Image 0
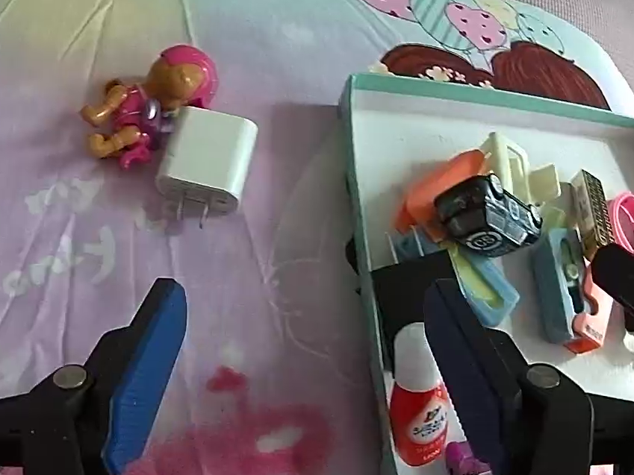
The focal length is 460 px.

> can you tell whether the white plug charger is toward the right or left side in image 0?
left
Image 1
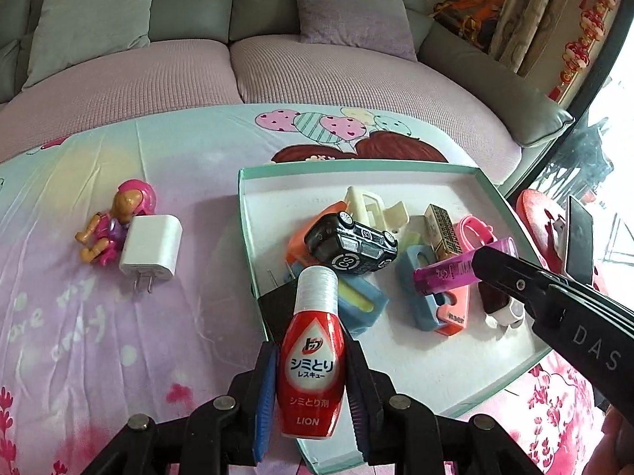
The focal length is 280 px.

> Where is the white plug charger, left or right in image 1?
left
